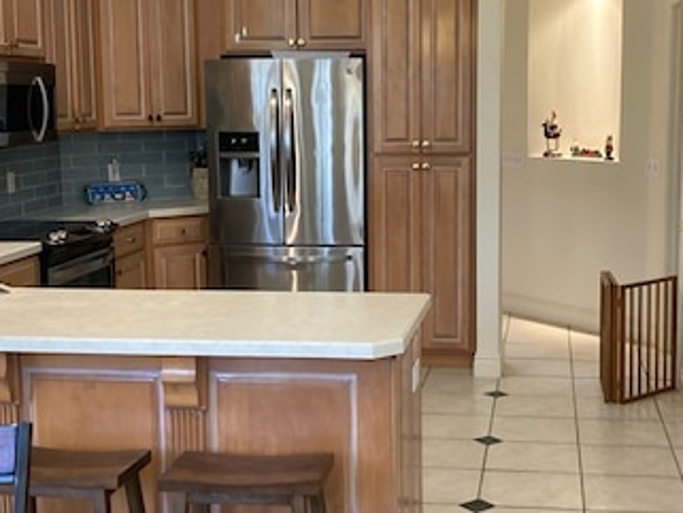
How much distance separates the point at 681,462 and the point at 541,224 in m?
3.14

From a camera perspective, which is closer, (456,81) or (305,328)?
(305,328)

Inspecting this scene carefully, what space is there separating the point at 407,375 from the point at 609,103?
473 cm

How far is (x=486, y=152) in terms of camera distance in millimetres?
5812

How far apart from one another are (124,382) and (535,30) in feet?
17.0

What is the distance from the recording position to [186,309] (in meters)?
3.24

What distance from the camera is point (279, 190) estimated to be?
611 centimetres

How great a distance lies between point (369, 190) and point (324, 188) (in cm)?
25

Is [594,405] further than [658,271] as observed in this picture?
No

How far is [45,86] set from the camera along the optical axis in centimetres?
544

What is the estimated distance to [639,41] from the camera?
6723 millimetres

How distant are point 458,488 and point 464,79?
246cm

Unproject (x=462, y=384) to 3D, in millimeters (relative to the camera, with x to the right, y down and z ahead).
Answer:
(654, 687, 5877)

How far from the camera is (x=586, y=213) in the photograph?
23.6 feet

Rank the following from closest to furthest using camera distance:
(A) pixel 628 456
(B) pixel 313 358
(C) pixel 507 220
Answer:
(B) pixel 313 358, (A) pixel 628 456, (C) pixel 507 220

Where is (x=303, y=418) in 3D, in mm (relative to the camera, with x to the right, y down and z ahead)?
(-104, 441, 2988)

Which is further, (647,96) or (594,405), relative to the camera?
(647,96)

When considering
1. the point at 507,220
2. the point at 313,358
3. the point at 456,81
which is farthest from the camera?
the point at 507,220

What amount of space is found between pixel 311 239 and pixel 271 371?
319 cm

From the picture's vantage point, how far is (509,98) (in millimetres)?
7555

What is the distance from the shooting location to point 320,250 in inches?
241

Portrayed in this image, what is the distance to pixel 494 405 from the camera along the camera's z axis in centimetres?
548

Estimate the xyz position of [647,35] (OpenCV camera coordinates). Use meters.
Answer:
(1.89, -1.36, 6.68)
